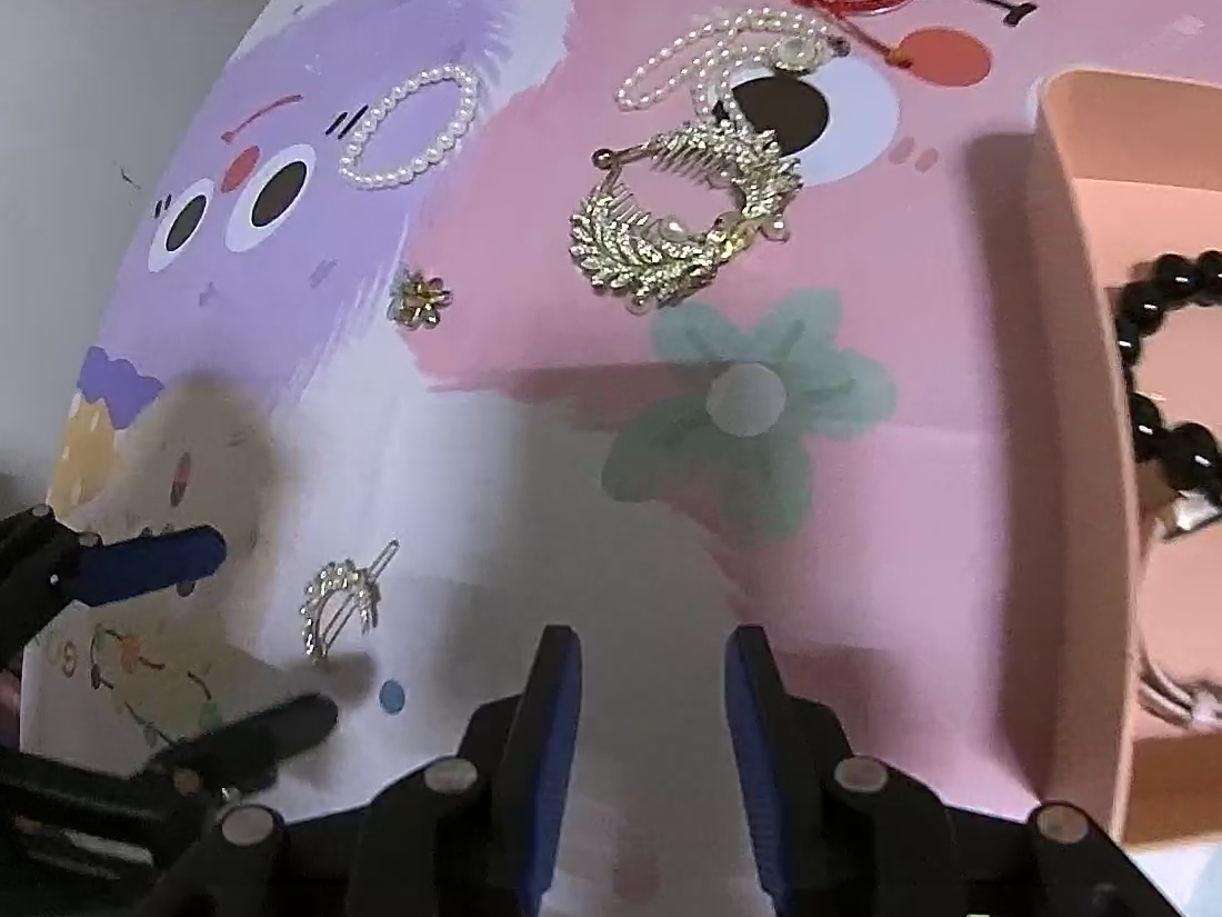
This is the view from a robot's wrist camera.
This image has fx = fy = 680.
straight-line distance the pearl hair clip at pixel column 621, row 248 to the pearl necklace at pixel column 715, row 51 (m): 0.095
